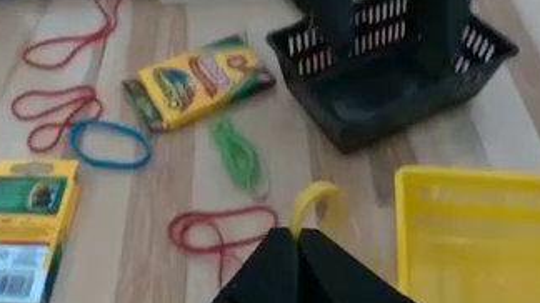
**Question:** Find the depth of the surface at [339, 238]. Use m.
**Answer:** 0.367 metres

**Question:** Does the surface at [310, 177] sit beyond the 0.8 metres mark from the camera? Write 1 for yes and 0 for no.
**Answer:** 0

**Question:** Seen from the camera, which is farther off, the surface at [450, 139] or the surface at [150, 35]?
**Answer:** the surface at [150, 35]

**Question:** What's the 3D distance the surface at [339, 238] to the surface at [397, 295] in m?
**Answer:** 0.295 metres

**Question:** Tell me how far into the scene the surface at [169, 112] sits, measured from the camera. Use m.
**Answer:** 0.433 metres

**Question:** What's the z-distance of the surface at [397, 295] from the camera in m?
**Answer:** 0.075 metres

